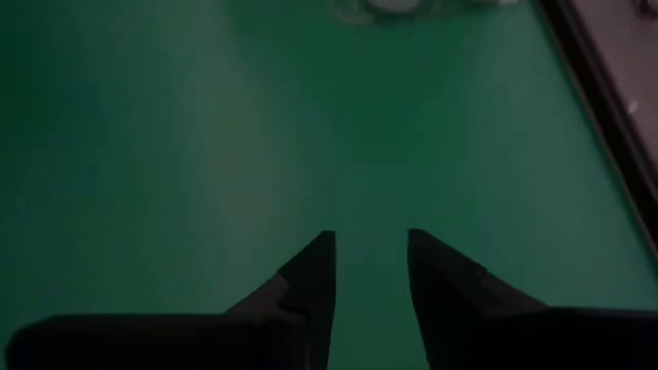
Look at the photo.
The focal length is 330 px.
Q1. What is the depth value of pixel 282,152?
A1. 310 mm

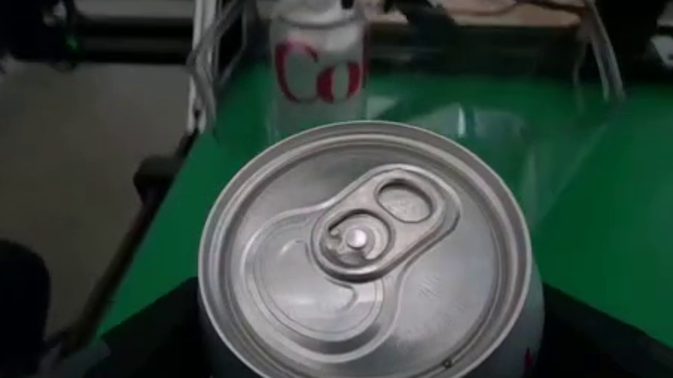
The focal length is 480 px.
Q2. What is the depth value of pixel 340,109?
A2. 332 mm

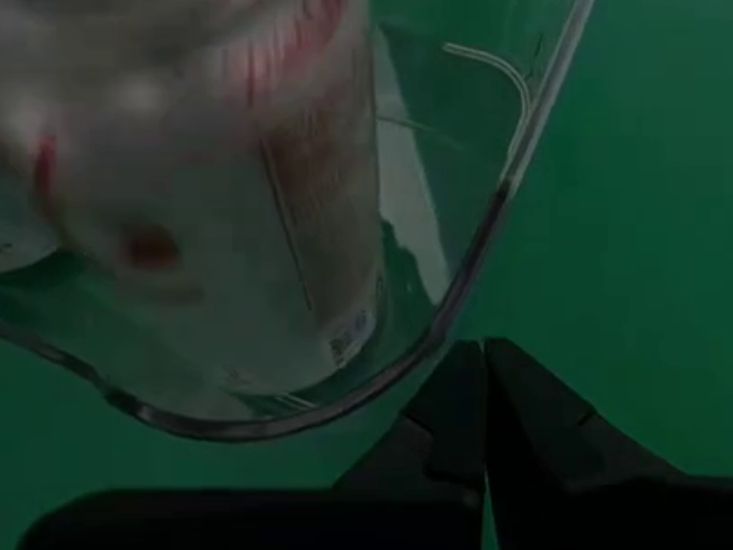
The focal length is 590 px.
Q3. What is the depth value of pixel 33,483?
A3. 189 mm

